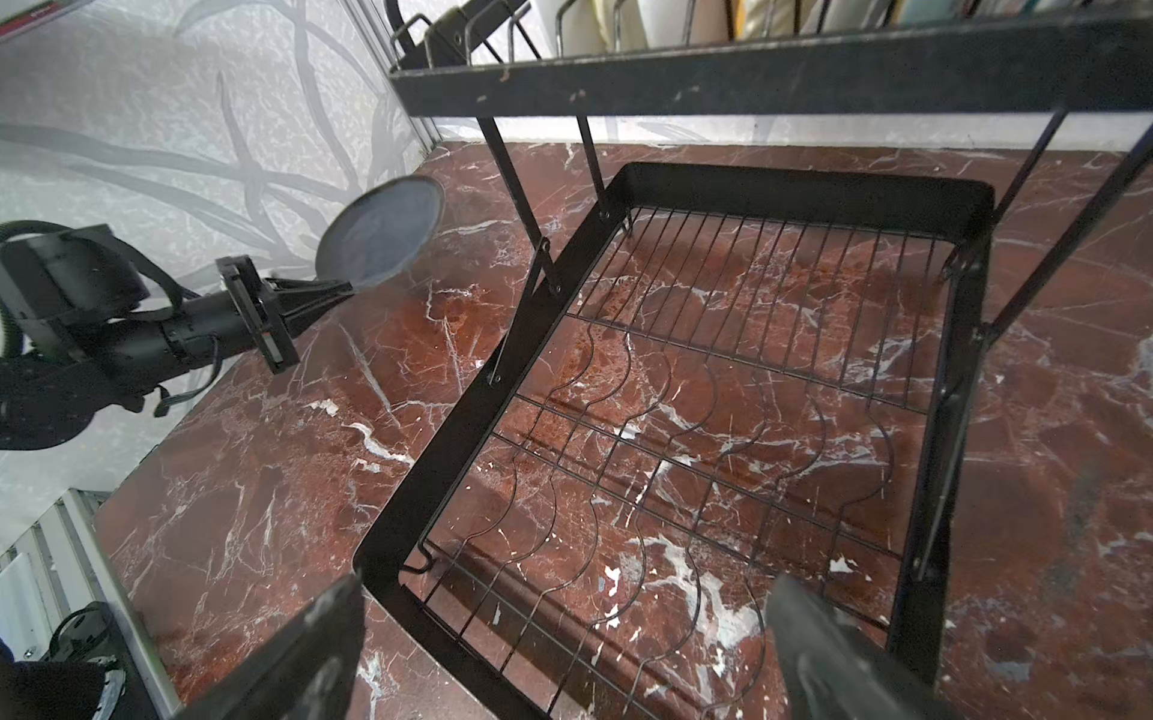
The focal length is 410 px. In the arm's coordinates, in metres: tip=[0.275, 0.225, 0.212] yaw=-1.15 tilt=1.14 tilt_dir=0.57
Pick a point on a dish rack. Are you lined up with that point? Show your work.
Dish rack: pixel (702, 431)
Where the gripper would land if lowered straight down: (666, 658)
Error right in the image ≈ 0.048 m
Error up in the image ≈ 0.136 m
Image right, in the arm's axes = (cos(yaw), sin(yaw)) = (cos(-1.15), sin(-1.15)) = (0.408, -0.913)
Image up, in the arm's axes = (-sin(yaw), cos(yaw)) = (0.913, 0.408)
Move = error right × image right + error up × image up = 0.048 × (0.408, -0.913) + 0.136 × (0.913, 0.408) = (0.144, 0.012) m
Target = tip + move = (0.275, 0.225) + (0.144, 0.012) = (0.419, 0.237) m
Distance to move = √(0.144² + 0.012²) = 0.144 m
Lined up (within 0.02 m)? 0.144 ≥ 0.02, so no
